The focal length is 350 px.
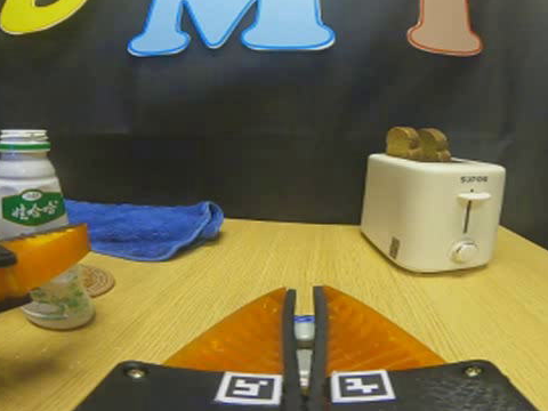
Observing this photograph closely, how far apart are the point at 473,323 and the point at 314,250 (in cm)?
26.6

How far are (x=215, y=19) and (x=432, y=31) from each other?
0.390 metres

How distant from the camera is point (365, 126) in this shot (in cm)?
55.9

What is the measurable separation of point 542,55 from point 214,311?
789 mm

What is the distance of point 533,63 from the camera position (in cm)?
48.3

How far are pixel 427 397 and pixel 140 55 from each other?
64.1 centimetres

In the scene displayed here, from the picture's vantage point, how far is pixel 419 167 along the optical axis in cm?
39.9

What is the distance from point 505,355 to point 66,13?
2.935 feet

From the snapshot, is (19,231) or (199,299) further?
(199,299)

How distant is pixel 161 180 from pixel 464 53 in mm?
623

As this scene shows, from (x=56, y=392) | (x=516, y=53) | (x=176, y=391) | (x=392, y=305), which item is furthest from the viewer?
(x=516, y=53)

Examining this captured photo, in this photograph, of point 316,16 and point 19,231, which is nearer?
point 19,231

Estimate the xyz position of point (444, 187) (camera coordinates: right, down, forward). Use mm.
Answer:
(205, -21, 380)

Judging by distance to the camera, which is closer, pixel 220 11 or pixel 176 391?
pixel 176 391

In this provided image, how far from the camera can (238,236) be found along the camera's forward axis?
1.783 ft

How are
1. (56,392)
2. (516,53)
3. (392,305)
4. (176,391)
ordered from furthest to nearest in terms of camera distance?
(516,53) > (392,305) > (56,392) > (176,391)

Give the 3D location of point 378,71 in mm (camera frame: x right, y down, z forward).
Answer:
(178, -255, 528)

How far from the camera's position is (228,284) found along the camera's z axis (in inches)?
14.84

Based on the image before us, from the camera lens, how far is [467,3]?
1.536 feet

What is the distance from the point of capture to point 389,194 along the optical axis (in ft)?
1.567

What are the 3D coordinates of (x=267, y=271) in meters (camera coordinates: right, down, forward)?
(-0.008, 0.092, 0.419)

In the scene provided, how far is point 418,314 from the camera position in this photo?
1.024ft

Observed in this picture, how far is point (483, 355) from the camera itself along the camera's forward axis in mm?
224
